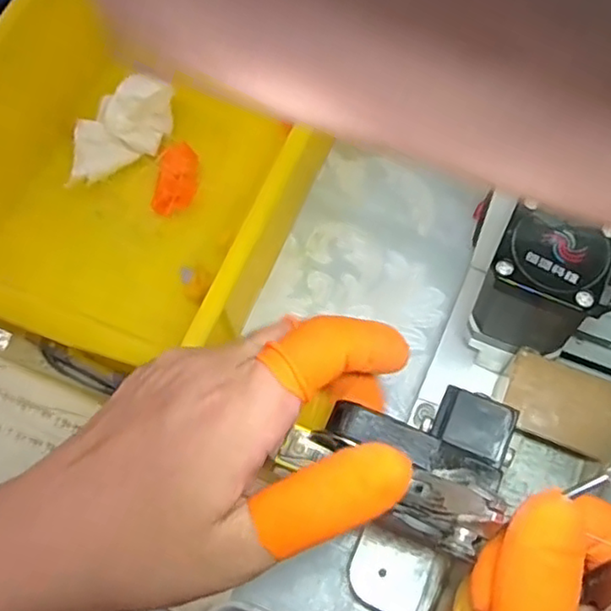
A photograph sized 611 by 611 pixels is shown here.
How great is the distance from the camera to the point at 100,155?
1.279 ft

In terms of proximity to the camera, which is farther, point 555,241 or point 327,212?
point 327,212

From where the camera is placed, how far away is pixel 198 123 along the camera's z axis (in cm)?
39.3

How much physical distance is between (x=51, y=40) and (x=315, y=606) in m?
0.32

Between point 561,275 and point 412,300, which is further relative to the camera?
point 412,300

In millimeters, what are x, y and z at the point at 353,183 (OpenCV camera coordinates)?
(29, -70, 388)

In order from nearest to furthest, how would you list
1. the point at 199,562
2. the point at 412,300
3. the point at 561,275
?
the point at 199,562
the point at 561,275
the point at 412,300

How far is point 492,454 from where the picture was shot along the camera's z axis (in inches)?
7.82

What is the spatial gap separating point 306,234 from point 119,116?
123 millimetres

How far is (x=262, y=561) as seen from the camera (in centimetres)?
17.4

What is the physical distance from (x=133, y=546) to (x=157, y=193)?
0.810ft

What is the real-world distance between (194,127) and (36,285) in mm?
126

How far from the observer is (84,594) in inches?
6.87

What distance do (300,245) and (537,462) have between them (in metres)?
0.17

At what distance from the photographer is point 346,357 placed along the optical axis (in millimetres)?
183

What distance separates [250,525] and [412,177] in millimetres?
266

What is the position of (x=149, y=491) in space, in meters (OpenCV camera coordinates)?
(-0.041, 0.050, 0.172)

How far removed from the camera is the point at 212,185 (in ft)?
1.26

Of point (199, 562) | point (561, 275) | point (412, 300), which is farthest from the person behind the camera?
point (412, 300)

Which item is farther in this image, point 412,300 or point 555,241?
point 412,300

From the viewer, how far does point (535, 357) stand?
27.4 cm

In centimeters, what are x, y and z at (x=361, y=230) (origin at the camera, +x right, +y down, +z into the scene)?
(3.3, -4.2, 37.8)

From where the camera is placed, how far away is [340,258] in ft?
1.22
